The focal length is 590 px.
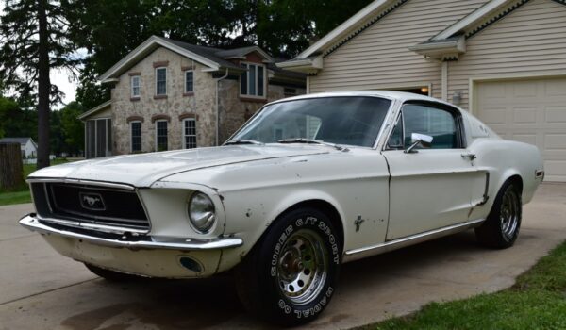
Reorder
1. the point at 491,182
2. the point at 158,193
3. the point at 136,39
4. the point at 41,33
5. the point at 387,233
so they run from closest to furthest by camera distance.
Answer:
the point at 158,193
the point at 387,233
the point at 491,182
the point at 41,33
the point at 136,39

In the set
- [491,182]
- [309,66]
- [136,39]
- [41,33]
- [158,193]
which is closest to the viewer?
[158,193]

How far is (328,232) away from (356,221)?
0.33 meters

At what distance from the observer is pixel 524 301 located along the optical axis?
3.92 m

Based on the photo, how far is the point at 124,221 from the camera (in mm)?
3465

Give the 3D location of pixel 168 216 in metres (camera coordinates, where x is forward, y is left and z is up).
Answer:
(3.25, 0.63, -0.28)

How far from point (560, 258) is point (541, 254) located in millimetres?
387

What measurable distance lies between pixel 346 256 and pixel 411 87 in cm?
1170

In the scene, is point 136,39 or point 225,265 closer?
point 225,265

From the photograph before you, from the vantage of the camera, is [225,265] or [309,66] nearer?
[225,265]

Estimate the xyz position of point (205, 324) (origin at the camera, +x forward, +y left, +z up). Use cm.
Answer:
(369, 49, -100)

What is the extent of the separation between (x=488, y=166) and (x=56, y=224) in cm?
376

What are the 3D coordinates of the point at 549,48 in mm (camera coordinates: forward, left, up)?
(12633, -5691, 2488)

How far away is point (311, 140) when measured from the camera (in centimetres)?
454

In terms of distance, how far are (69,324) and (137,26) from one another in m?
40.3

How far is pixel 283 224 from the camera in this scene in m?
3.43

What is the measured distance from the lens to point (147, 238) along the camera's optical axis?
326 cm

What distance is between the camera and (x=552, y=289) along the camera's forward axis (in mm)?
4270

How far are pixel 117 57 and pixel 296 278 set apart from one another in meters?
35.5

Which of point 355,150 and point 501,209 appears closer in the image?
point 355,150

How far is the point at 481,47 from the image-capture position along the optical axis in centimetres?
1352

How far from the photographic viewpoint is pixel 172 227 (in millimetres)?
3246

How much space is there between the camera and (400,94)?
4.85m
